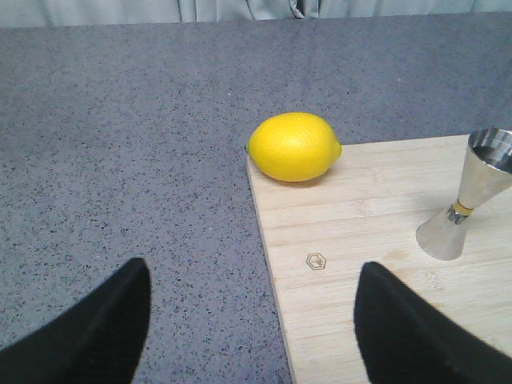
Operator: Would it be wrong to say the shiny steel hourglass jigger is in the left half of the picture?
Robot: yes
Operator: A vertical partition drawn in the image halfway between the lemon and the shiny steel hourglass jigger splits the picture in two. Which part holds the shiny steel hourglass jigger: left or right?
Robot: right
